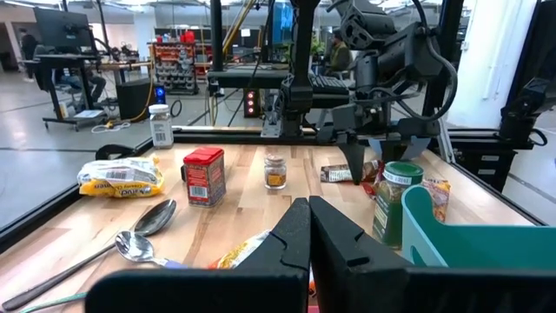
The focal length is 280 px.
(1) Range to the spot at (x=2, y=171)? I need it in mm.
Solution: 2684 mm.
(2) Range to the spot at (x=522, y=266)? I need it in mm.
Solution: 290 mm.
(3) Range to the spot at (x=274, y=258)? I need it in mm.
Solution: 61 mm.
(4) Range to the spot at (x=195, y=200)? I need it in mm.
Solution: 458 mm.
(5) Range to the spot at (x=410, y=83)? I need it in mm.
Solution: 398 mm.
